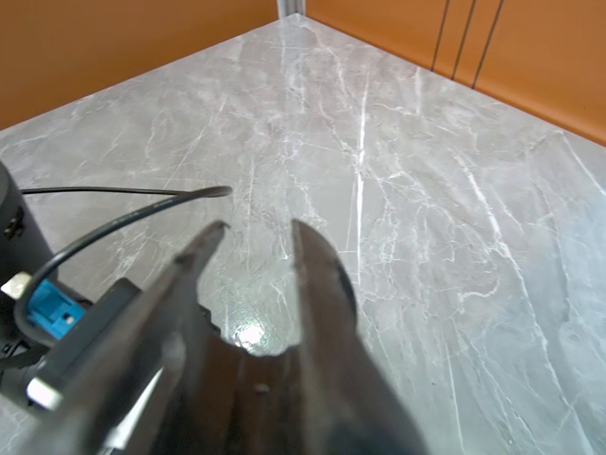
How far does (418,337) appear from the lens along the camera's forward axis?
0.816 feet

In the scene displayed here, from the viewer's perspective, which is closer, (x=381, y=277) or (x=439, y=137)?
(x=381, y=277)

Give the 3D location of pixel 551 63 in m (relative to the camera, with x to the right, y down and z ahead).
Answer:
(0.305, -0.187, 0.403)

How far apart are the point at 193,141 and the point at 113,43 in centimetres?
26.8

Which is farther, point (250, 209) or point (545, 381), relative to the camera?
point (250, 209)

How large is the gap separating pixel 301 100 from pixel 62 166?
31.5cm

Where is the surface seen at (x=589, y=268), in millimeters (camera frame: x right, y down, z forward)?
(245, 33, 277)

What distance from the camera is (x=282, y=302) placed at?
0.274 m

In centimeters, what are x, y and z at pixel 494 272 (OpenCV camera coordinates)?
(16.5, 3.6, 28.0)

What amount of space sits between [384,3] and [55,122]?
53.1 centimetres

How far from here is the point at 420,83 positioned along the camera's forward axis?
47.5cm

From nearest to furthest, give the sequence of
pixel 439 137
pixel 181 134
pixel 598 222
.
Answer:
1. pixel 598 222
2. pixel 439 137
3. pixel 181 134

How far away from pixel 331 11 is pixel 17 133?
0.552 meters

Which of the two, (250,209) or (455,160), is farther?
(455,160)

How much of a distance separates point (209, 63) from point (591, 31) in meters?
0.512

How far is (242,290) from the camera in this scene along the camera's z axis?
284 mm

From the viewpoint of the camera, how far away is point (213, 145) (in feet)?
1.356

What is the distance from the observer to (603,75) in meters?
0.371

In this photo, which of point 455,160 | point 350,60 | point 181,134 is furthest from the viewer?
point 350,60

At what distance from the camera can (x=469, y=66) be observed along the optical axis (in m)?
0.484

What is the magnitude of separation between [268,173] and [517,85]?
360 mm

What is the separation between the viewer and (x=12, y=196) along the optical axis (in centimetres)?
13.0

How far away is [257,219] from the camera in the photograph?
33.2 centimetres
